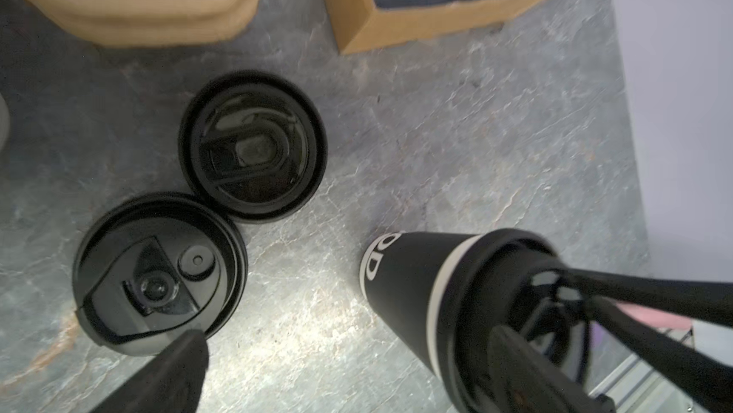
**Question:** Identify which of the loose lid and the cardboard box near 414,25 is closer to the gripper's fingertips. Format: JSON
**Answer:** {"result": "loose lid"}

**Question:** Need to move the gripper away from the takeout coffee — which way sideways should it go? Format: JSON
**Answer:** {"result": "left"}

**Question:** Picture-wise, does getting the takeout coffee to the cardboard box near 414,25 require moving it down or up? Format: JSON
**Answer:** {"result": "up"}

